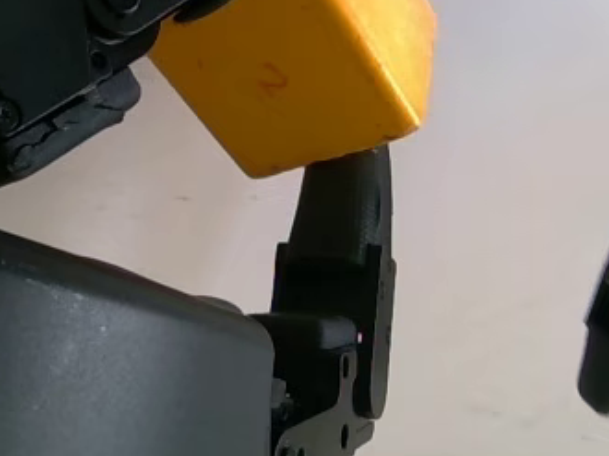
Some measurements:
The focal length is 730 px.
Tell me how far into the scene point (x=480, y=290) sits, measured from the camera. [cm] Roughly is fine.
Looks like 48 centimetres.

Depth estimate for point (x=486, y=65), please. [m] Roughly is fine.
Its depth is about 0.35 metres.

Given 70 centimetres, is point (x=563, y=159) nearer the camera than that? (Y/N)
Y

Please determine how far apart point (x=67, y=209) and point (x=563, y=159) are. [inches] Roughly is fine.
About 11 inches apart.

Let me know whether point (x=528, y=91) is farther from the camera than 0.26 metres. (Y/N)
Y

